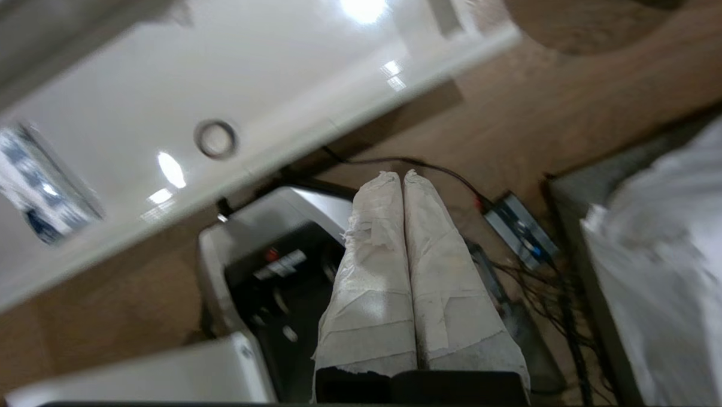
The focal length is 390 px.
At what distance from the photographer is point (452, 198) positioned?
1.07m

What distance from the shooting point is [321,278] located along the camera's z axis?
88.1 cm

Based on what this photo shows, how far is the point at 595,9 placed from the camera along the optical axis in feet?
3.00

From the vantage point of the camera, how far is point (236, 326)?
3.004 ft

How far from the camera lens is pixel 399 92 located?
16.44 inches

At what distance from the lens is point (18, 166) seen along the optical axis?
0.64 meters

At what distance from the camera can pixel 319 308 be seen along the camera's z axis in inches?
35.17
